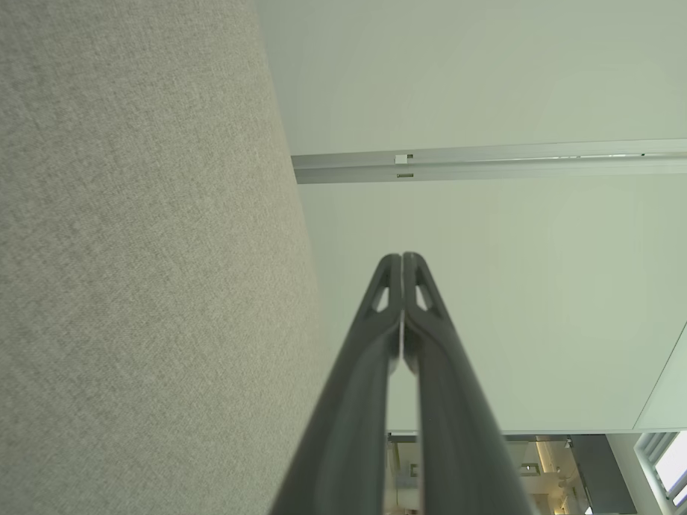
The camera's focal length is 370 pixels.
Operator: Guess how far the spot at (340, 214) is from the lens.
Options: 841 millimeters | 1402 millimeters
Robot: 841 millimeters
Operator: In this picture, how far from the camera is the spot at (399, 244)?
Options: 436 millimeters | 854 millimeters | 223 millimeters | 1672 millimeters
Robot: 854 millimeters
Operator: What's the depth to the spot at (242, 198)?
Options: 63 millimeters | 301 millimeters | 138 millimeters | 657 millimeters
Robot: 301 millimeters
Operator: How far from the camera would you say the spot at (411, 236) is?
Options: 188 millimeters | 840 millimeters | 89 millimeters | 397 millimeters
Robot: 840 millimeters
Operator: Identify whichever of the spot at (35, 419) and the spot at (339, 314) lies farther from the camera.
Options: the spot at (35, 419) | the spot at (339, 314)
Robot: the spot at (339, 314)
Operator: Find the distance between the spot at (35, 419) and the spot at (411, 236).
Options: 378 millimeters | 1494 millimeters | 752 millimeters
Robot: 752 millimeters
